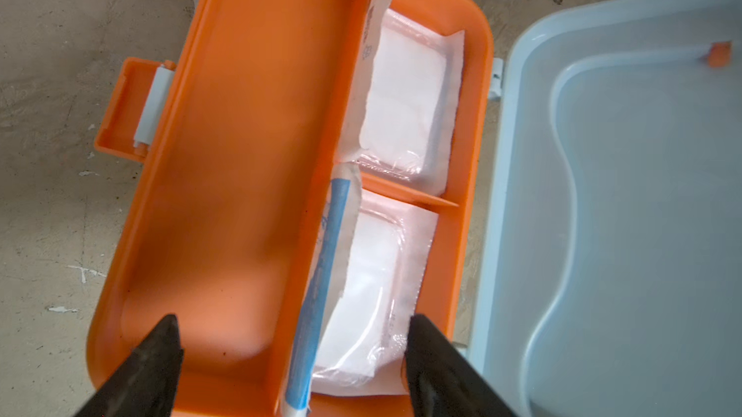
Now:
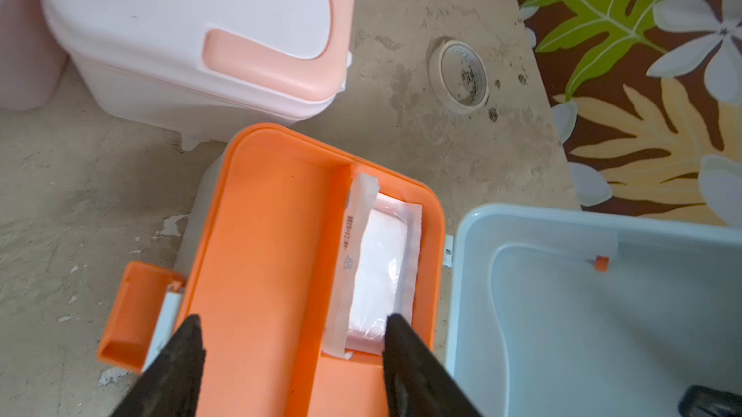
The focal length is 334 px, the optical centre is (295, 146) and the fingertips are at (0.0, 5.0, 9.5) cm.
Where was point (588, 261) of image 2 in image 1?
[699, 60]
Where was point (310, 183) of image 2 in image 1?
[328, 1]
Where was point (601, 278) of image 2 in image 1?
[721, 72]
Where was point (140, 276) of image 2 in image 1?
[134, 73]
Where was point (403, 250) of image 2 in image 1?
[440, 85]
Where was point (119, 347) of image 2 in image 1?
[118, 140]
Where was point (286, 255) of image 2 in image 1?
[298, 74]
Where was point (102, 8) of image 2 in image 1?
out of view
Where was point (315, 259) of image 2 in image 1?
[333, 83]
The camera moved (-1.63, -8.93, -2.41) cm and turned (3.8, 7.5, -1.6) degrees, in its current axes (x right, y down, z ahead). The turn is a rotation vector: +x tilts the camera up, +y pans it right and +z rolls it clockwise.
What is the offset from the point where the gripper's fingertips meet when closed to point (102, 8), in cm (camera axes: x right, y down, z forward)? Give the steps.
Same point in image 1: out of view, so can't triangulate
Depth by eye: about 14.3 cm
Right of the camera: about -8.3 cm
Down from the camera: about -5.6 cm
Offset = (right, down, depth) - fingertips = (-8.3, -5.6, 14.3) - (0.0, 5.0, 9.5) = (-8.3, -10.6, 4.8) cm
Would the fingertips close on that exact spot? no
